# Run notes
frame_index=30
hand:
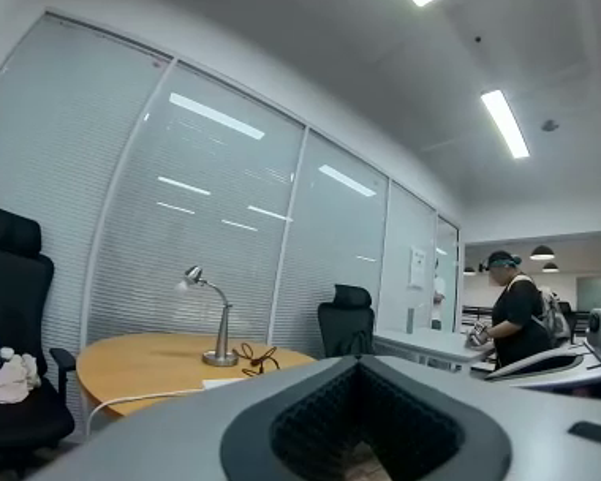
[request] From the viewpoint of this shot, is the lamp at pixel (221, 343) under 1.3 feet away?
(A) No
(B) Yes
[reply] A
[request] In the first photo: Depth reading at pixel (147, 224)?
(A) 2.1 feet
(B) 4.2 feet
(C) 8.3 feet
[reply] B
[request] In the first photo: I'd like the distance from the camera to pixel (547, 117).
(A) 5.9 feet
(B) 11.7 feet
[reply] A
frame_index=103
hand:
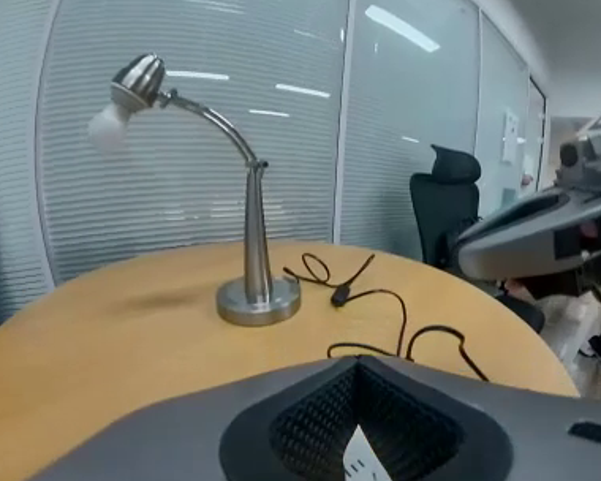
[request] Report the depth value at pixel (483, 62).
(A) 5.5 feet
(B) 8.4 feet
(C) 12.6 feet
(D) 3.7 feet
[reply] D
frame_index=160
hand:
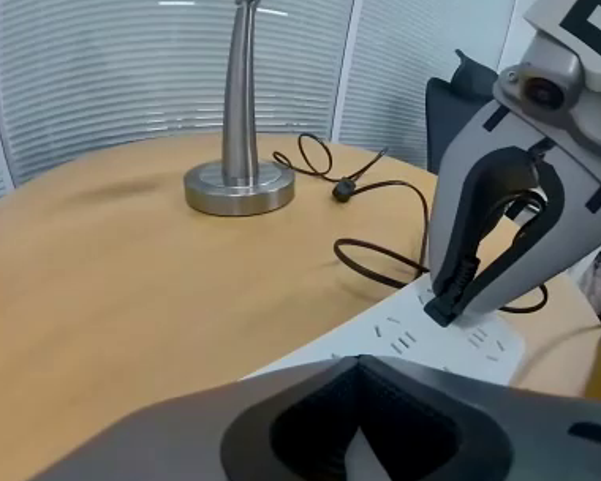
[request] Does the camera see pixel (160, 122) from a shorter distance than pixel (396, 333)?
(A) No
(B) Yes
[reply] A
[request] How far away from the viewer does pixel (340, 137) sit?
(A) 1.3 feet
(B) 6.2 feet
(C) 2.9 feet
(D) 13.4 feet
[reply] C
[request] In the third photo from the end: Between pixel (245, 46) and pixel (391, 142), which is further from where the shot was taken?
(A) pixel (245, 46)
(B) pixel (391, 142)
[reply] B
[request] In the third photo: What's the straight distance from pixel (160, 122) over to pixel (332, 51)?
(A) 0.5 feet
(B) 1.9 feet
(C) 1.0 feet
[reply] B
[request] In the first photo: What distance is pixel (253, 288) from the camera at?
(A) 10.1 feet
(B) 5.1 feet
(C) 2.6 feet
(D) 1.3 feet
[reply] B
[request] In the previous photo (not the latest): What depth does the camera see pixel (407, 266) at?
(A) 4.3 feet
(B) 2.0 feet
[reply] B
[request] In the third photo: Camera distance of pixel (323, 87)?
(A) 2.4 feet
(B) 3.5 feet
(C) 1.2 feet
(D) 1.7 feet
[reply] A
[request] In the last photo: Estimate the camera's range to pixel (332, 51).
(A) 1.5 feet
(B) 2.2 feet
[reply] B
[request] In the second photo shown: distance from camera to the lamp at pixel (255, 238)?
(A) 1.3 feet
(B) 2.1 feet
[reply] A
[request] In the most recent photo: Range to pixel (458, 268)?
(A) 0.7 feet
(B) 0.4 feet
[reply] B
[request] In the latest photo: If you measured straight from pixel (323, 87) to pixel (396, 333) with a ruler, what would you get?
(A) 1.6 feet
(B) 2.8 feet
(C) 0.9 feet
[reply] B
